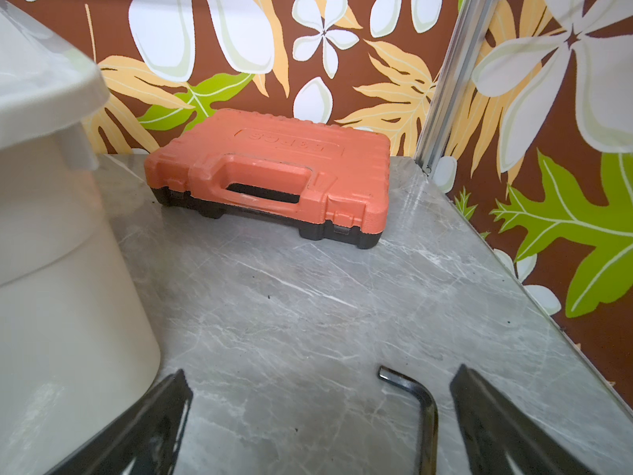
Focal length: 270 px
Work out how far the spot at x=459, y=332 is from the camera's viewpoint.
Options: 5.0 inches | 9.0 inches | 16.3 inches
9.0 inches
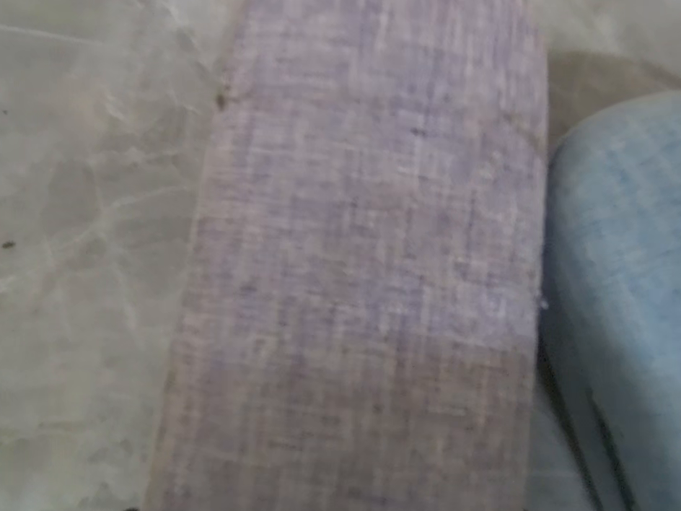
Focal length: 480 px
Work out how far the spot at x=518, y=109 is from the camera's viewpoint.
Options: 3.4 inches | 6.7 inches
3.4 inches
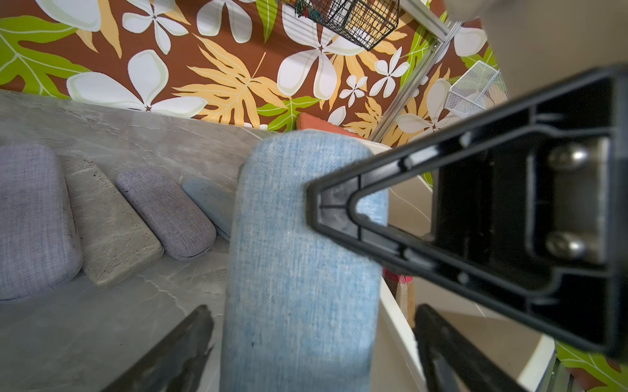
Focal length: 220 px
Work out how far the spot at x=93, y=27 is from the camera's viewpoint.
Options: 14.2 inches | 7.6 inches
14.2 inches
